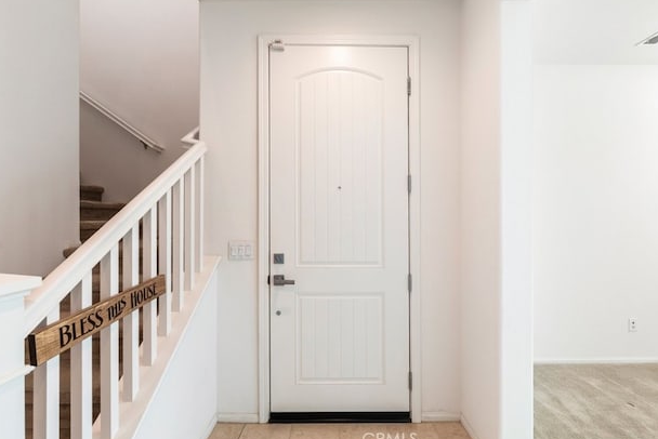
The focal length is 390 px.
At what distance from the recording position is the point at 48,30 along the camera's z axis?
242cm

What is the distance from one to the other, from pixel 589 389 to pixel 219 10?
374 centimetres

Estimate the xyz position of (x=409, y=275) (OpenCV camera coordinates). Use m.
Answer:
(0.51, 0.35, 2.49)

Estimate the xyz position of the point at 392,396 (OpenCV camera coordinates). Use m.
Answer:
(0.40, 1.11, 2.47)

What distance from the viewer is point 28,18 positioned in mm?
2281

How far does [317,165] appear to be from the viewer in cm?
249

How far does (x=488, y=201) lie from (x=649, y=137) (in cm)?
254

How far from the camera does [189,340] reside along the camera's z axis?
2.08m

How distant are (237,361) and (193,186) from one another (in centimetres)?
113

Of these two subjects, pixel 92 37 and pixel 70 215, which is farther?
pixel 92 37

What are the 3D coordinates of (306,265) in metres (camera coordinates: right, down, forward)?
(-0.14, 0.29, 2.49)

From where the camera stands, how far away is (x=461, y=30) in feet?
8.07

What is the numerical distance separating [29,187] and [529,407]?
2.94 m

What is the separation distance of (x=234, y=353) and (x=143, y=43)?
10.1 feet

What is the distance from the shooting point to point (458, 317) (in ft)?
8.15

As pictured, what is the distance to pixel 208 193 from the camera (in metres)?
2.50

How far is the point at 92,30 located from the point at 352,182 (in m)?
3.12

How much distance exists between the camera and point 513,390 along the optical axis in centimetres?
191

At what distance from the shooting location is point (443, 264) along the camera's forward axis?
2493mm

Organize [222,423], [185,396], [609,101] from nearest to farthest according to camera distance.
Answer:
[185,396] → [222,423] → [609,101]

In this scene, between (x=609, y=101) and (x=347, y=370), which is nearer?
(x=347, y=370)

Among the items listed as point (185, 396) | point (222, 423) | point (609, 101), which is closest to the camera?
point (185, 396)

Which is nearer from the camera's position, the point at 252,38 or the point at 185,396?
the point at 185,396
